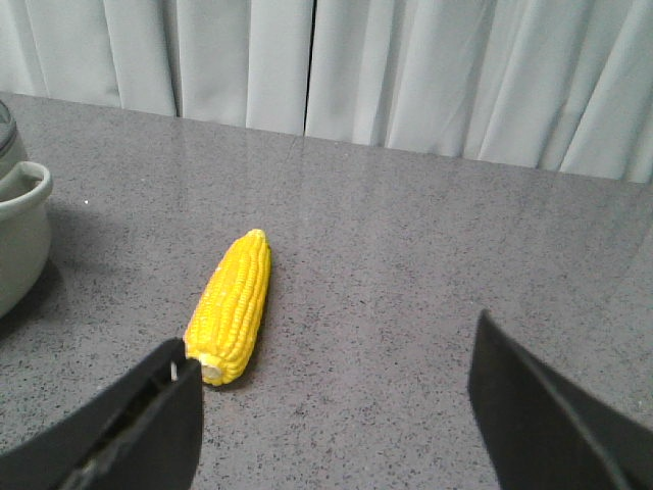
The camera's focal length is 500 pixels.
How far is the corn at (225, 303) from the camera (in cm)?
40.0
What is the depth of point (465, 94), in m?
0.71
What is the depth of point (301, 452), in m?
0.34
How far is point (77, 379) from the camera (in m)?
0.37
